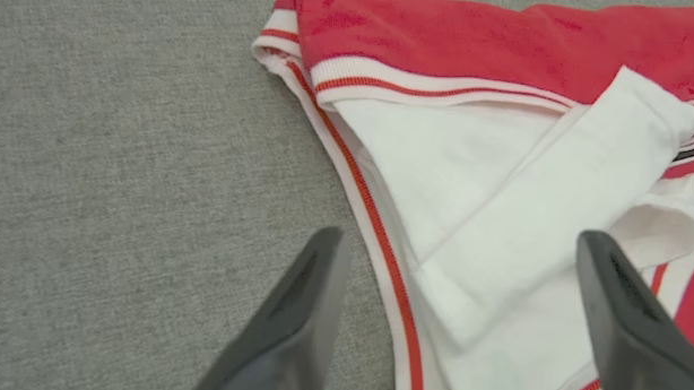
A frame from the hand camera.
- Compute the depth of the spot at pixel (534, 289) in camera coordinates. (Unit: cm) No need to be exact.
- The estimated depth of the spot at pixel (534, 289) from the camera is 16 cm.
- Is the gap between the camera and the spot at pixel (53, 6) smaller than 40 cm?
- yep
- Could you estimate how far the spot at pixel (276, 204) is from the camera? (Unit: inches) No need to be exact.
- The camera is separated from the spot at pixel (276, 204) by 7 in.
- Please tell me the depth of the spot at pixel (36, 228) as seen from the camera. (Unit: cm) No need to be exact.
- Measured from the camera, the spot at pixel (36, 228) is 16 cm away.
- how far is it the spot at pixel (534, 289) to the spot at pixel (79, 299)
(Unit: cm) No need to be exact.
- The 3D distance between the spot at pixel (534, 289) and the spot at pixel (79, 299) comes to 13 cm.
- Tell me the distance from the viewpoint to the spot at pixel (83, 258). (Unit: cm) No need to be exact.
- The spot at pixel (83, 258) lies at roughly 16 cm from the camera.
